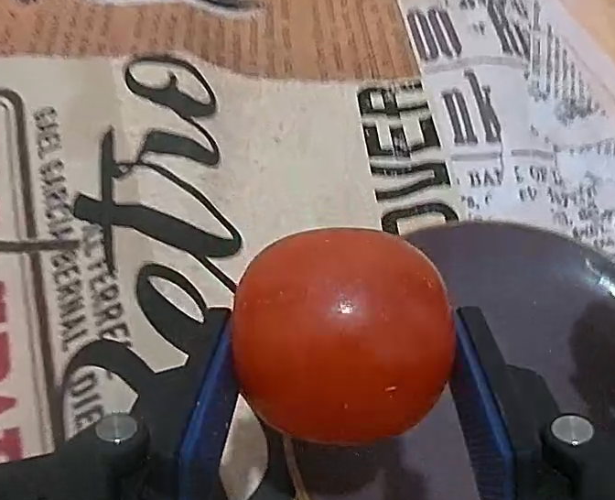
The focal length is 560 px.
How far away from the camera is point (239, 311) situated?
0.352ft

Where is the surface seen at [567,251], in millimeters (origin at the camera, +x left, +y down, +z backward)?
(-123, 3, -247)

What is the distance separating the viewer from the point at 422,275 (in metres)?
0.10

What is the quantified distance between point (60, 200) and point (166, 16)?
0.14 metres

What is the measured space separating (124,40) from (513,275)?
25.5cm

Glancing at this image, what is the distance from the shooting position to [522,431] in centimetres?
7.8

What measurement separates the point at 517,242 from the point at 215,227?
0.14m

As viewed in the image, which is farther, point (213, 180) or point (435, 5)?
point (435, 5)

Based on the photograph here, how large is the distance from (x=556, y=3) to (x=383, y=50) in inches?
6.08

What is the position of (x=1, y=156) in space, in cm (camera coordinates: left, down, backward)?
(16.5, -4.5, -26.7)

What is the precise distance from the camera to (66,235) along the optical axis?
0.25 m

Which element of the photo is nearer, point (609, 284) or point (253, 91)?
point (609, 284)

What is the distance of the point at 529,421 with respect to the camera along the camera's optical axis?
80mm

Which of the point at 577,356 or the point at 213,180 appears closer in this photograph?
the point at 577,356

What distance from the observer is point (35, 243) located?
0.809 ft

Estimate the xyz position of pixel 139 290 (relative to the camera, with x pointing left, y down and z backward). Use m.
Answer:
(0.070, 0.018, -0.228)

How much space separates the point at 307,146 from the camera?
30.2cm

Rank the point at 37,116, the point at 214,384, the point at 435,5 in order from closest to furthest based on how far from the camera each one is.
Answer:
1. the point at 214,384
2. the point at 37,116
3. the point at 435,5

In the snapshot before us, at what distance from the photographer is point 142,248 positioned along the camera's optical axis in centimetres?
24.0

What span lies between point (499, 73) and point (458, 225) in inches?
5.25

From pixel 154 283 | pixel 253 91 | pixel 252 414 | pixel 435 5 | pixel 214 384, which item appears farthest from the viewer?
pixel 435 5

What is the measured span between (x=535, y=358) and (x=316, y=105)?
18.7 centimetres

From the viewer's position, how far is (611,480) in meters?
0.06
